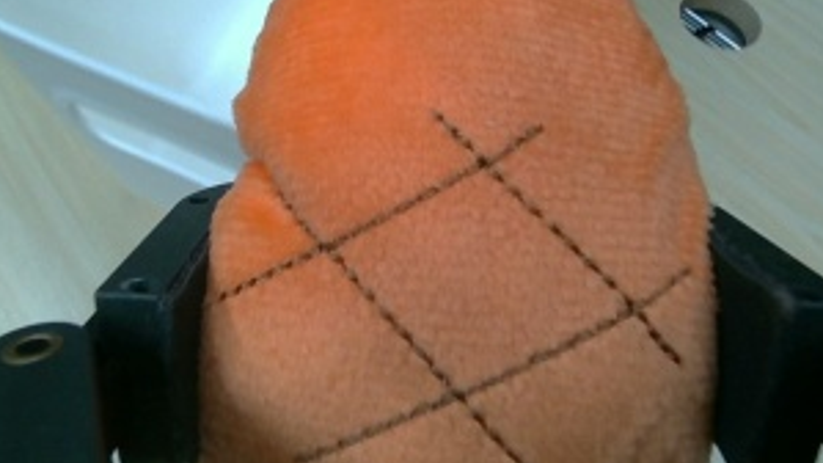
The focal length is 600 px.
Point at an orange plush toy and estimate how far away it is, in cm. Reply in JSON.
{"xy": [461, 296], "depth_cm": 6.4}
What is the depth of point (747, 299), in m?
0.070
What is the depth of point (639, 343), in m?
0.066
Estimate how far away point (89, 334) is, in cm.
6.6
